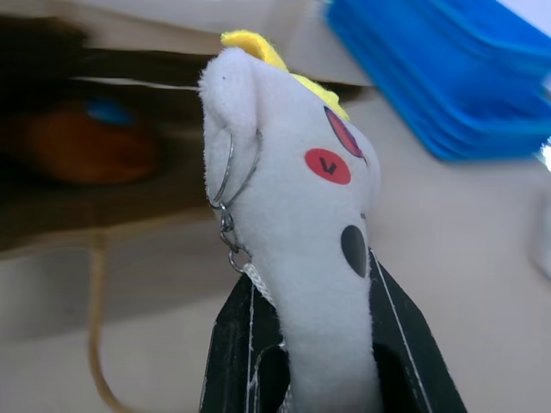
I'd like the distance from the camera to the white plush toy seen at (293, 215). Estimated at 6.5 centimeters.
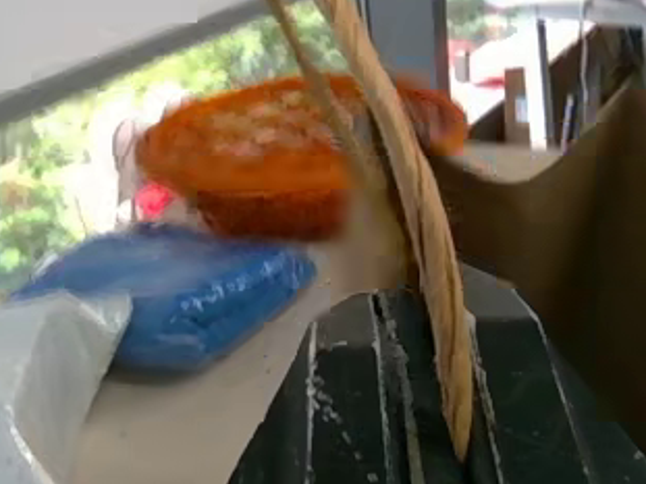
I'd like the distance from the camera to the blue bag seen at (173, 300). Estimated at 47.4 centimeters.
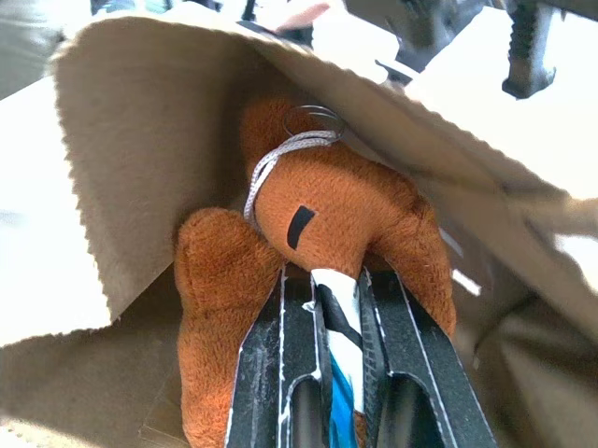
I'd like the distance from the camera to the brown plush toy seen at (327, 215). Estimated at 8.1 centimeters.
